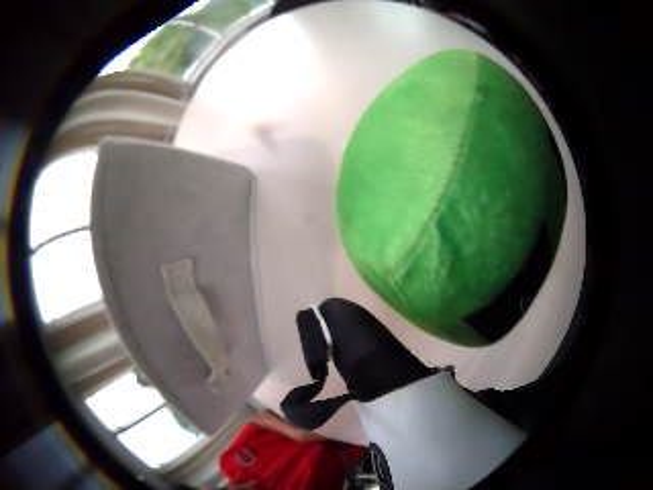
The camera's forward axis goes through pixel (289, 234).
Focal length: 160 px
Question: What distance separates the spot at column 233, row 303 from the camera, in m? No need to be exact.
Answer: 0.17 m.

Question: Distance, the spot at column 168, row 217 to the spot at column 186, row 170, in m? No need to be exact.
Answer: 0.04 m.

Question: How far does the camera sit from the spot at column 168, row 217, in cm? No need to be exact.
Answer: 10 cm.

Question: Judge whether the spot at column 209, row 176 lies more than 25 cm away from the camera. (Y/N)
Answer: N.

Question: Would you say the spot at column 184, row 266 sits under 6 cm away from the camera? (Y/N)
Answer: N.

